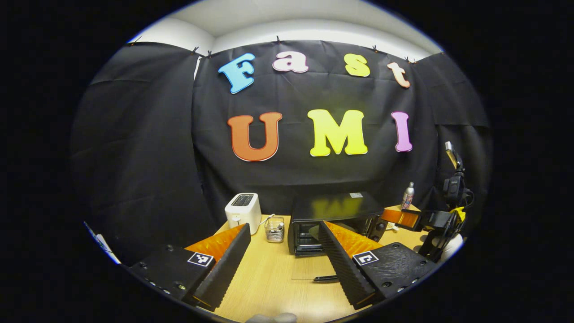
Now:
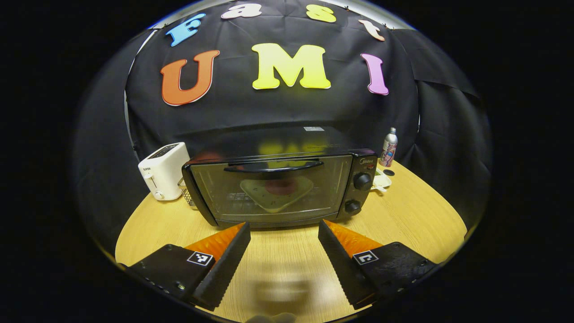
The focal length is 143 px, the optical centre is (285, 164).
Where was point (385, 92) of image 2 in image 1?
[409, 148]
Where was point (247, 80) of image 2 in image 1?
[306, 146]
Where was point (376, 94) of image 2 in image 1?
[402, 152]
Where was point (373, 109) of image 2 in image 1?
[399, 164]
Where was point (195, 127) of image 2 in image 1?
[263, 181]
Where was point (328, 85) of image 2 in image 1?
[365, 150]
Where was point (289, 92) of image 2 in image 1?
[336, 158]
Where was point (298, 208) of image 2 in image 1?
hidden
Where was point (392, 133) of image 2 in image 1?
[410, 186]
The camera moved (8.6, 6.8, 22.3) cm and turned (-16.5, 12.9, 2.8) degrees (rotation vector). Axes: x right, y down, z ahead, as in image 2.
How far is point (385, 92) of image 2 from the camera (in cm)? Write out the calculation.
Same point in image 1: (409, 148)
Lens distortion: too large to triangulate
Estimated depth ~ 51.6 cm
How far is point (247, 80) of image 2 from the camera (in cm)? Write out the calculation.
Same point in image 1: (306, 146)
Lens distortion: too large to triangulate
Estimated depth ~ 45.5 cm
